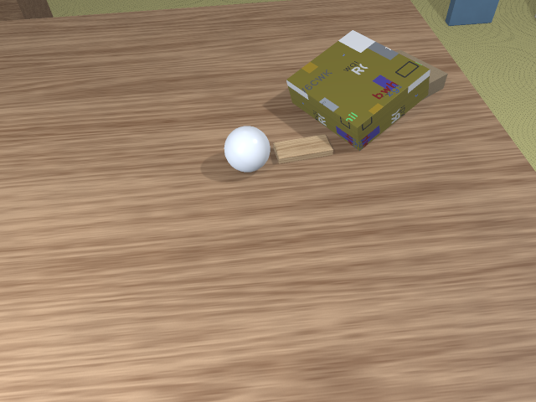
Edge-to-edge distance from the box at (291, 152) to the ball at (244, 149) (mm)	11
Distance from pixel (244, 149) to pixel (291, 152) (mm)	56
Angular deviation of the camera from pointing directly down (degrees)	43
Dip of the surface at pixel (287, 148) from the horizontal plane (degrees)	0
